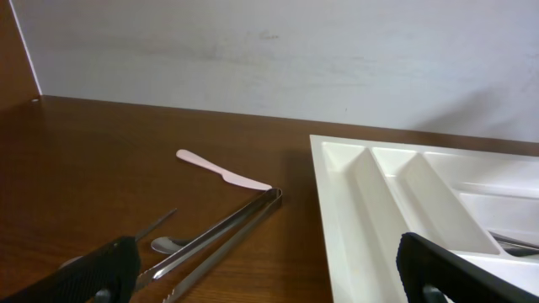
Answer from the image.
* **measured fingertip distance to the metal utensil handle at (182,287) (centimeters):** 19.7
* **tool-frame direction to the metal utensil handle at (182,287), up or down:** down
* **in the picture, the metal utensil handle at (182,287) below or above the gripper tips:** below
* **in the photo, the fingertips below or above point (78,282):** above
